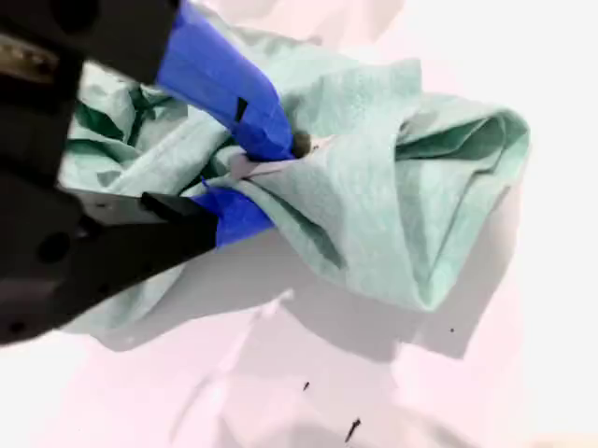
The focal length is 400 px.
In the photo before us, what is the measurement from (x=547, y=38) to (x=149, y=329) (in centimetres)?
20.5

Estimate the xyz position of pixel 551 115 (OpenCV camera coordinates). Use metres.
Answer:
(0.076, -0.036, 0.135)

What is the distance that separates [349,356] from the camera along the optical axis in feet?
0.463

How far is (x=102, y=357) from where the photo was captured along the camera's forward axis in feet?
0.644

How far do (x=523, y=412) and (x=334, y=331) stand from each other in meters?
0.061

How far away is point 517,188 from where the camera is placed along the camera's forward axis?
0.133 m

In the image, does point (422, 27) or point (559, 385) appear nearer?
point (559, 385)

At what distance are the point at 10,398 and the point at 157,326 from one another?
10.4 centimetres

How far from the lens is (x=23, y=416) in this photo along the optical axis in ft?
0.680

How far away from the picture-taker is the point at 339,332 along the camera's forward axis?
5.71 inches

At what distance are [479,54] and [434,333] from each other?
0.113 metres

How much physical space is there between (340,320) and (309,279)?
0.069 ft

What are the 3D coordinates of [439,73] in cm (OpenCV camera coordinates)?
(4.6, -6.1, 15.7)

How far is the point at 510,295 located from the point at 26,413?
0.236 metres

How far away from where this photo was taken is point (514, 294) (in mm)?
125

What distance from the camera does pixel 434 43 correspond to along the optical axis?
0.162 metres

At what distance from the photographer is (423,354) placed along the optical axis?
131mm

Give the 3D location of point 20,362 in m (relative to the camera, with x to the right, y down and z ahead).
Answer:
(-0.160, 0.087, 0.221)

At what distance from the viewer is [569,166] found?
0.420 feet

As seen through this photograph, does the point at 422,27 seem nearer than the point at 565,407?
No
